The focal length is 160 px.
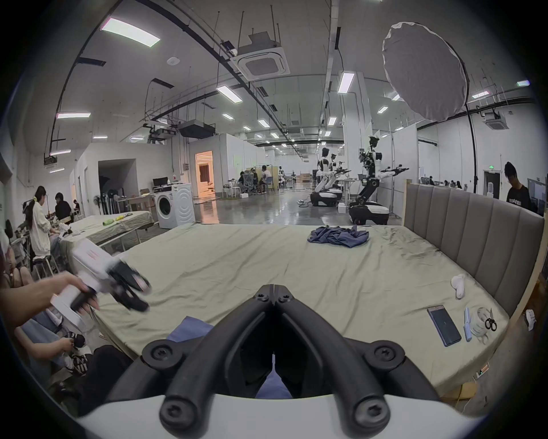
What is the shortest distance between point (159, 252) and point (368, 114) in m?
7.211

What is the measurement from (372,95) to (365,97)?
1408 mm

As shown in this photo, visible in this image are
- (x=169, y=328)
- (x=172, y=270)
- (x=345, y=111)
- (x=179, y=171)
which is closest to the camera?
(x=169, y=328)

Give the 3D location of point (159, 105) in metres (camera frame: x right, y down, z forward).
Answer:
(-5.571, -5.566, 5.305)

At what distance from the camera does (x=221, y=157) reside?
23.602ft

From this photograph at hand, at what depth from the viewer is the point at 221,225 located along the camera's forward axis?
4.266 ft

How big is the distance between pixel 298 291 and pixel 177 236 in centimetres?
99.4

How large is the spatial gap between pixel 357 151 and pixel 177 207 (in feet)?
19.947

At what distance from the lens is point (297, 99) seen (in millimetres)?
6772

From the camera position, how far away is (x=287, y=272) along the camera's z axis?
62.7 centimetres

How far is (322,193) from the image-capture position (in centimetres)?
415.3

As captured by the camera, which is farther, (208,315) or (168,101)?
(168,101)

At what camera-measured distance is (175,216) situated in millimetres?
2684

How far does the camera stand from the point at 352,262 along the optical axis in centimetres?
65.1

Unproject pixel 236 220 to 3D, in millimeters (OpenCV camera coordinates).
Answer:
(-791, 13, 3372)

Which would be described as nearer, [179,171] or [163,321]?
[163,321]

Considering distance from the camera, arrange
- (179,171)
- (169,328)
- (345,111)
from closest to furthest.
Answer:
(169,328) < (345,111) < (179,171)

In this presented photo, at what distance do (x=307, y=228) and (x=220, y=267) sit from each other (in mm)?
683

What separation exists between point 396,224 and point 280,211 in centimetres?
253.6

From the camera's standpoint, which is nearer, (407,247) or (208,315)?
(208,315)

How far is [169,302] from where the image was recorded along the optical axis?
0.424 m

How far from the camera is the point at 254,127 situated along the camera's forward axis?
7787 millimetres

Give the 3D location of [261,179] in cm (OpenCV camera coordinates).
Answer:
(-59.0, -182.2, 726.1)
